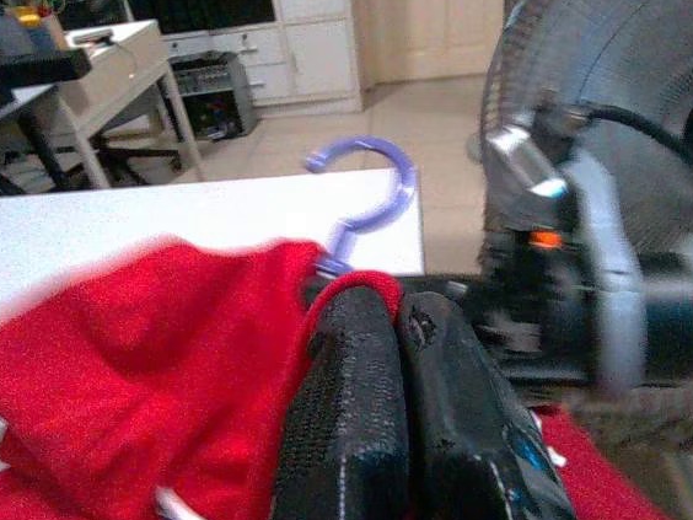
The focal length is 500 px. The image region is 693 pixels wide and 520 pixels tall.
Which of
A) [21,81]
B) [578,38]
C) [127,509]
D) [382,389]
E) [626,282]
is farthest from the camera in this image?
[21,81]

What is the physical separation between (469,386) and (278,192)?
0.501 meters

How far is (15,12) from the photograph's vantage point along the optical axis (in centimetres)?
99.4

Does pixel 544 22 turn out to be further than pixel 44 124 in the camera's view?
No

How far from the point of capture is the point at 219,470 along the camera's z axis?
232 mm

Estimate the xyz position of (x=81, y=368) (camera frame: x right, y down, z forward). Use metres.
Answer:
(-0.128, 0.052, 0.237)

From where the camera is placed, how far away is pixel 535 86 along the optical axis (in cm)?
53.5

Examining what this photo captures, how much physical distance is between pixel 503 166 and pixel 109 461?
0.693ft

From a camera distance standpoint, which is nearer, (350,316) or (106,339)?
(350,316)

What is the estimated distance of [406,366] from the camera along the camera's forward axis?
70mm

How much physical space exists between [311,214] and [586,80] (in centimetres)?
31.0

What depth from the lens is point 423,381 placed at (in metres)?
0.064

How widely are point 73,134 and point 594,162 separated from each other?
3.582ft

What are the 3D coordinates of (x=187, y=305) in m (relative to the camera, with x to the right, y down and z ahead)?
(-0.075, 0.022, 0.232)

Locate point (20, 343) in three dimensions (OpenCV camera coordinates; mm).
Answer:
(-162, 42, 244)

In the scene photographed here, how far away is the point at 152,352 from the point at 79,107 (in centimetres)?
99.3

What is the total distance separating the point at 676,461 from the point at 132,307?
3.503 ft

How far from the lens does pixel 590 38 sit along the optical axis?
19.13 inches

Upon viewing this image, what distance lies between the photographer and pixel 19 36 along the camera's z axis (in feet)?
3.259

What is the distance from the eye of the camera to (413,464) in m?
0.060

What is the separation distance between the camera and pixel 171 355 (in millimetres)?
235

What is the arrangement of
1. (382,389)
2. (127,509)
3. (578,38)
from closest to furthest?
(382,389) < (127,509) < (578,38)

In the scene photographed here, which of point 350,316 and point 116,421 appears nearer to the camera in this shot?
point 350,316
